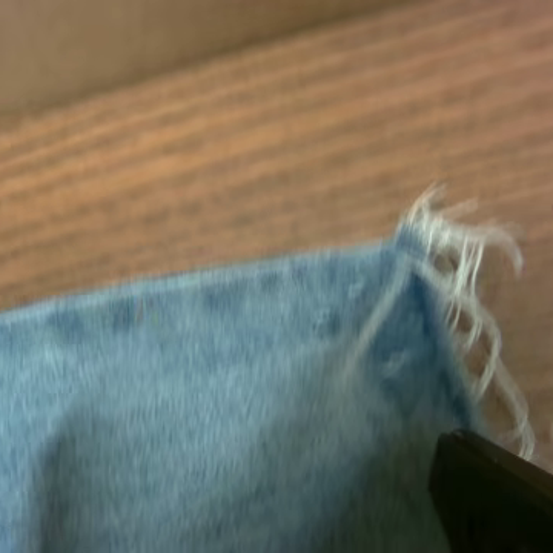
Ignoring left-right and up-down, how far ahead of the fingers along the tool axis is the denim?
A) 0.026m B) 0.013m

A

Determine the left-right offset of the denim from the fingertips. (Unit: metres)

Left by 0.004m.

